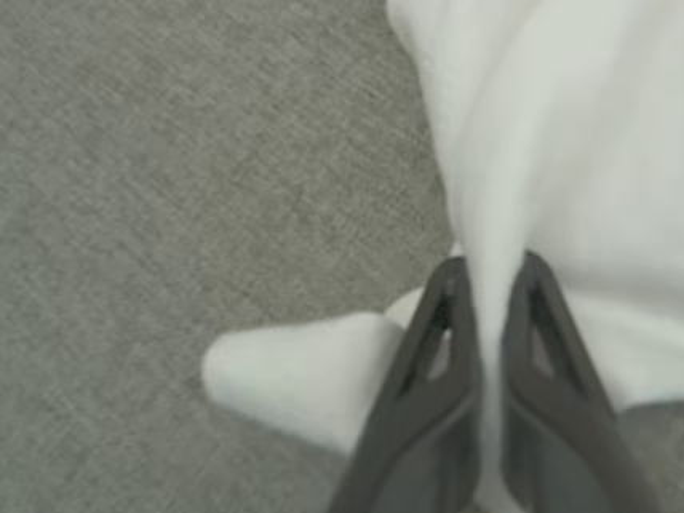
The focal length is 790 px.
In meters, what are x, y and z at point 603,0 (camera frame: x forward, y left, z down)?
(0.090, -0.031, -0.031)

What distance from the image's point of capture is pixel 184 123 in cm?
13.7

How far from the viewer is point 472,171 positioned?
0.10 m

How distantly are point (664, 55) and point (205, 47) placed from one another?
0.08 metres

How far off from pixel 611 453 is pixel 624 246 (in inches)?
1.09

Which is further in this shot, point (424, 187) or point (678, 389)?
point (424, 187)

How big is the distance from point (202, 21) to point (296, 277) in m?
0.05

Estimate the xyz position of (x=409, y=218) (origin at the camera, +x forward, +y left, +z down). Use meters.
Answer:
(0.118, -0.010, -0.006)

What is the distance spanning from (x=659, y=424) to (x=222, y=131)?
0.08 meters

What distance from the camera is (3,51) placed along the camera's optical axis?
0.16 meters

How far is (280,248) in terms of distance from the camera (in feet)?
0.41

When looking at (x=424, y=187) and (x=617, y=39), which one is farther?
(x=424, y=187)

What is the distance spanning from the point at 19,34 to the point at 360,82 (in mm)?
72

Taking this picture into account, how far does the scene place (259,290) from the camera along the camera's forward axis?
123 mm

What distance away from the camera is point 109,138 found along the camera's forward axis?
0.14m

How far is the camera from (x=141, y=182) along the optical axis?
0.14m

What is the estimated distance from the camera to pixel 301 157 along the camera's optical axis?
0.13 meters

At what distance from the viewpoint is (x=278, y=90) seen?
0.436 ft

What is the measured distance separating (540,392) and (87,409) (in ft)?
0.26

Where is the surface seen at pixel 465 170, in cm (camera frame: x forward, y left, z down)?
(9.6, -1.5, -1.1)
